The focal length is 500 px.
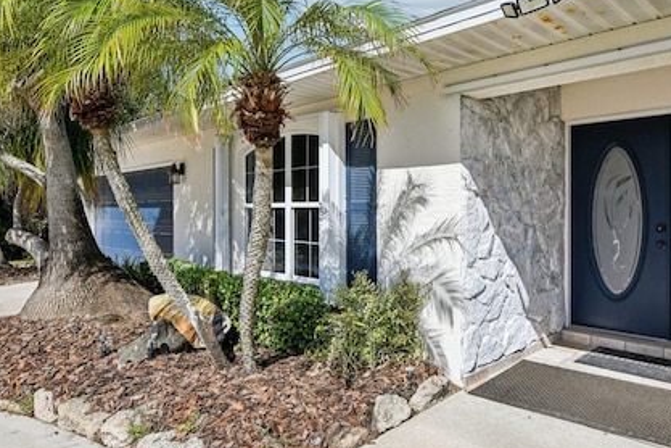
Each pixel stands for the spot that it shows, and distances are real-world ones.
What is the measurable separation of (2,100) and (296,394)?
5.86 metres

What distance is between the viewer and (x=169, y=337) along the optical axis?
6.00 meters

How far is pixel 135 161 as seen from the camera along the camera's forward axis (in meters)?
12.5

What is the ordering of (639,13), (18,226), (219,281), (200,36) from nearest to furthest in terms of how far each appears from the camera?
(639,13) < (200,36) < (219,281) < (18,226)

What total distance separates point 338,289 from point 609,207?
11.8 feet

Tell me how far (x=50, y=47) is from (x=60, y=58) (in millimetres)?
114

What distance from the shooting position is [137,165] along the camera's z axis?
1249 centimetres

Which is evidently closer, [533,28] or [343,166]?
[533,28]

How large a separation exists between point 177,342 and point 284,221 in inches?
95.9

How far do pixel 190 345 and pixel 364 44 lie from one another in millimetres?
3900

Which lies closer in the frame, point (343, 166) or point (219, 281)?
point (343, 166)

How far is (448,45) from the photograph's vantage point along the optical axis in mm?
4413

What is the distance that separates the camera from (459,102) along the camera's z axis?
502 centimetres

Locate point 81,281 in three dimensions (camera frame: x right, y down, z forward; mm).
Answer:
(-3775, 864, 8272)

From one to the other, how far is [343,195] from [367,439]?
326 cm

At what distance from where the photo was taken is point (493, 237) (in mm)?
5365

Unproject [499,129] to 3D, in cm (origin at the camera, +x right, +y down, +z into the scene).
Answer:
(186, -106, 546)

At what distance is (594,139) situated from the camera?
6.12 m

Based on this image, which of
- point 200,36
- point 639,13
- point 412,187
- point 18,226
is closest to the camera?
point 639,13

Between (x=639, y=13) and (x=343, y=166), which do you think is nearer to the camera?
(x=639, y=13)

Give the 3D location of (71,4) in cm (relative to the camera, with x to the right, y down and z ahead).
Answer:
(-209, -177, 441)

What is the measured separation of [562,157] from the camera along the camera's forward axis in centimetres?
630

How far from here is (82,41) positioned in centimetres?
440
